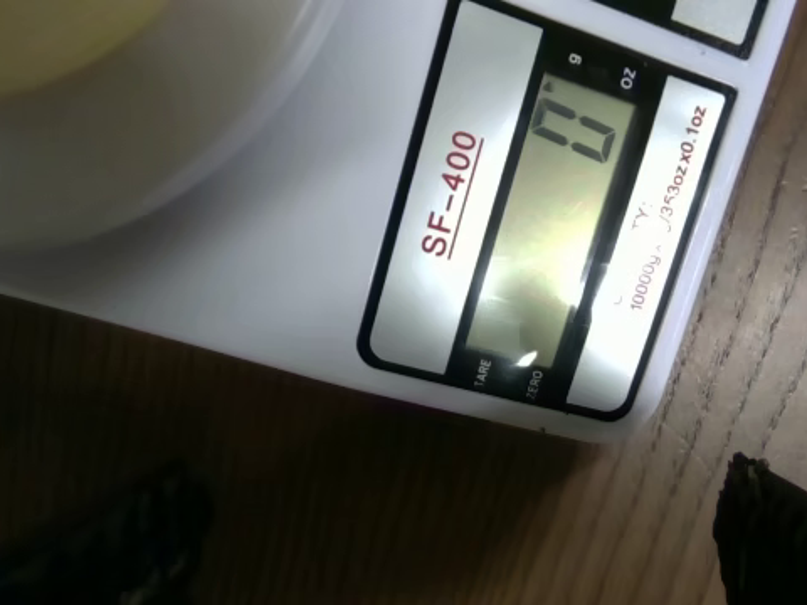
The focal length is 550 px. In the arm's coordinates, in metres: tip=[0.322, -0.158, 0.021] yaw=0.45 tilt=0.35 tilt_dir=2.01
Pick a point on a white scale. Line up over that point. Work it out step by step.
White scale: at (441, 249)
Spot straight below the gripper: (465, 435)
Error right in the image ≈ -0.005 m
Error up in the image ≈ 0.043 m
Image right, in the arm's axes = (cos(yaw), sin(yaw)) = (cos(0.45), sin(0.45)) = (0.900, 0.435)
Image up, in the arm's axes = (-sin(yaw), cos(yaw)) = (-0.435, 0.900)
Move = error right * image right + error up * image up = -0.005 * (0.900, 0.435) + 0.043 * (-0.435, 0.900) = (-0.023, 0.037) m
Goal = tip + move = (0.322, -0.158) + (-0.023, 0.037) = (0.299, -0.121) m
Distance to move = sqrt((-0.023)^2 + 0.037^2) = 0.044 m
Lined up before moving (within 0.02 m)? 0.044 >= 0.02, so no
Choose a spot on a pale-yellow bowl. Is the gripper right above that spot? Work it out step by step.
Pale-yellow bowl: at (7, 44)
Spot straight below the gripper: (465, 435)
Error right in the image ≈ -0.066 m
Error up in the image ≈ 0.073 m
Image right, in the arm's axes = (cos(yaw), sin(yaw)) = (cos(0.45), sin(0.45)) = (0.900, 0.435)
Image up, in the arm's axes = (-sin(yaw), cos(yaw)) = (-0.435, 0.900)
Move = error right * image right + error up * image up = -0.066 * (0.900, 0.435) + 0.073 * (-0.435, 0.900) = (-0.091, 0.037) m
Goal = tip + move = (0.322, -0.158) + (-0.091, 0.037) = (0.231, -0.121) m
Distance to move = sqrt((-0.091)^2 + 0.037^2) = 0.098 m
Lined up (within 0.02 m)? 0.098 >= 0.02, so no
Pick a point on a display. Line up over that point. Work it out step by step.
Display: at (579, 125)
Spot straight below the gripper: (465, 435)
Error right in the image ≈ 0.021 m
Error up in the image ≈ 0.066 m
Image right, in the arm's axes = (cos(yaw), sin(yaw)) = (cos(0.45), sin(0.45)) = (0.900, 0.435)
Image up, in the arm's axes = (-sin(yaw), cos(yaw)) = (-0.435, 0.900)
Move = error right * image right + error up * image up = 0.021 * (0.900, 0.435) + 0.066 * (-0.435, 0.900) = (-0.010, 0.069) m
Goal = tip + move = (0.322, -0.158) + (-0.010, 0.069) = (0.312, -0.089) m
Distance to move = sqrt((-0.010)^2 + 0.069^2) = 0.070 m
Lined up before moving (within 0.02 m)? 0.070 >= 0.02, so no
